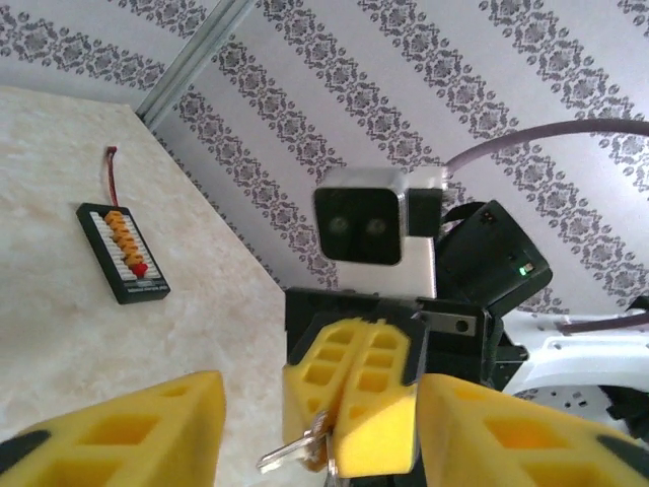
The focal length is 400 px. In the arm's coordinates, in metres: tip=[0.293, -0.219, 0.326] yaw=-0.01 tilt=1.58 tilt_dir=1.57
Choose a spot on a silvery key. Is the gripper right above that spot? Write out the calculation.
Silvery key: at (289, 454)
Going straight down, the gripper lands: below the image
Gap right in the image ≈ 0.028 m
Gap up in the image ≈ 0.021 m
Image right, in the arm's axes = (cos(yaw), sin(yaw)) = (cos(-0.01), sin(-0.01)) = (1.000, -0.010)
Image up, in the arm's axes = (-sin(yaw), cos(yaw)) = (0.010, 1.000)
Move = gap right × image right + gap up × image up = 0.028 × (1.000, -0.010) + 0.021 × (0.010, 1.000) = (0.028, 0.021) m
Target = tip + move = (0.293, -0.219) + (0.028, 0.021) = (0.321, -0.198) m
Length of the move = √(0.028² + 0.021²) = 0.035 m
Lined up (within 0.02 m)? 0.035 ≥ 0.02, so no
